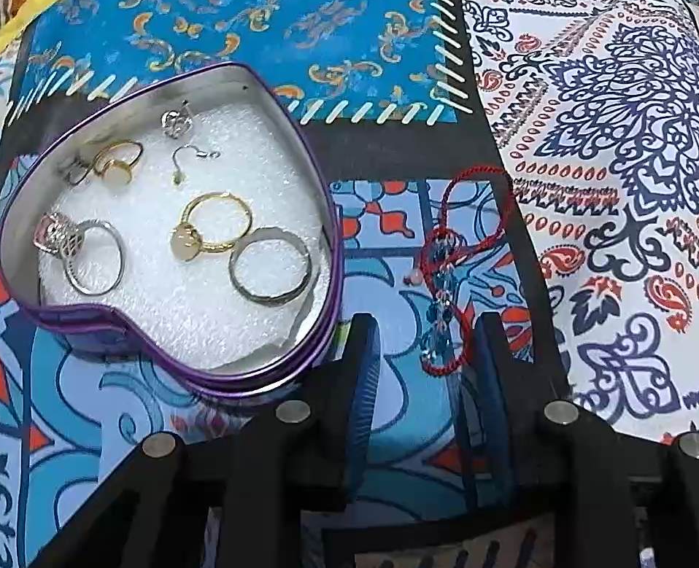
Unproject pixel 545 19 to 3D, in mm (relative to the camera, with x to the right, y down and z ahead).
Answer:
(107, -147, 201)

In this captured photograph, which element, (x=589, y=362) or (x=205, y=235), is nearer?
(x=589, y=362)

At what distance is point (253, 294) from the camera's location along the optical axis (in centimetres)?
11.2

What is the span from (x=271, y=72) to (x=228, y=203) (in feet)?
0.28

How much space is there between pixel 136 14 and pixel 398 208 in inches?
6.00

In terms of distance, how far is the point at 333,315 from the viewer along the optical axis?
4.40 inches

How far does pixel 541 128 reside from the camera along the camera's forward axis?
0.16 m

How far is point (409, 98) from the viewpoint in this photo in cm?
17.6

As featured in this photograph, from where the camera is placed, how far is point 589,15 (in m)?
0.20

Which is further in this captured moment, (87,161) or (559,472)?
(87,161)

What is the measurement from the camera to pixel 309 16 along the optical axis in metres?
0.19

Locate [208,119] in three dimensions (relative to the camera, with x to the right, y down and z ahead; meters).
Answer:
(-0.048, -0.051, 0.134)

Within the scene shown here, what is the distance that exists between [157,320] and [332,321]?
45mm

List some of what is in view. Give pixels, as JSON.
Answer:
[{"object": "purple heart-shaped tin", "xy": [25, 212]}, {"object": "thin red string bracelet", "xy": [463, 248]}]

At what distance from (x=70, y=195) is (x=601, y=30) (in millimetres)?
245

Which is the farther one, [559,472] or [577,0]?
[577,0]

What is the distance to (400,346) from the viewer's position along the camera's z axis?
5.20 inches

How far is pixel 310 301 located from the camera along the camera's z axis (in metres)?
0.11
